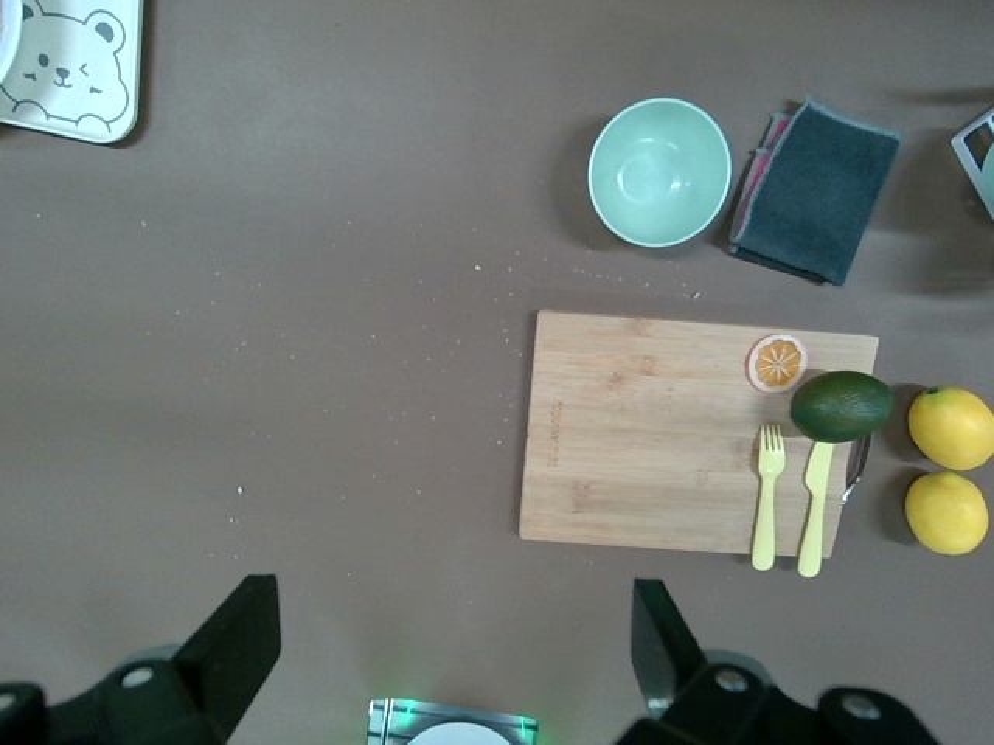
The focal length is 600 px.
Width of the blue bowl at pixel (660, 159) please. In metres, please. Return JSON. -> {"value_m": 0.118}
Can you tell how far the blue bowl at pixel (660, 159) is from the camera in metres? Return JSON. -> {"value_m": 0.532}
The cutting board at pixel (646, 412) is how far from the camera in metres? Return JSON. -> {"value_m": 0.588}
